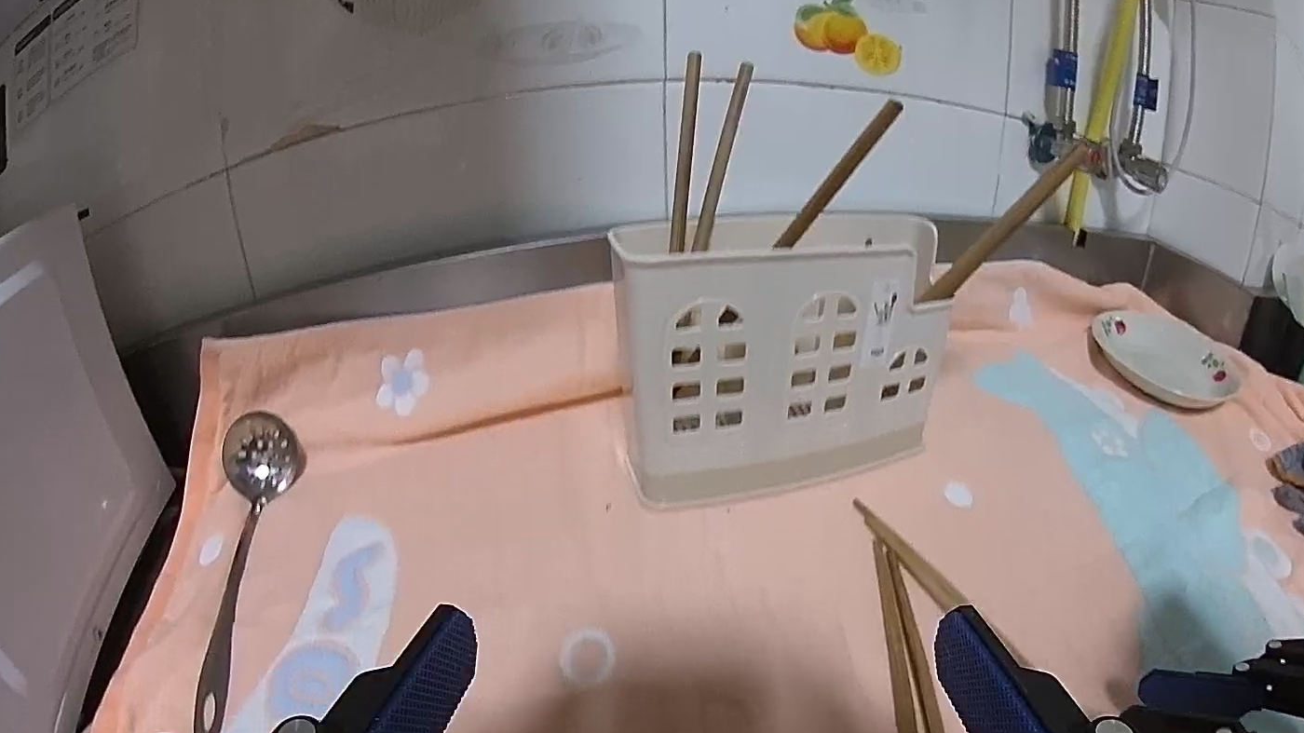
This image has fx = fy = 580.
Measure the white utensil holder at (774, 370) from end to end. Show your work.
Actual size ≈ 15.6 cm
Opposite edges: (775, 216), (798, 484)
Size in pixels = √((798 - 775)² + (484 - 216)²) = 269 px
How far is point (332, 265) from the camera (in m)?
0.34
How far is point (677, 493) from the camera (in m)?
0.32
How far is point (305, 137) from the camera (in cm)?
28.0
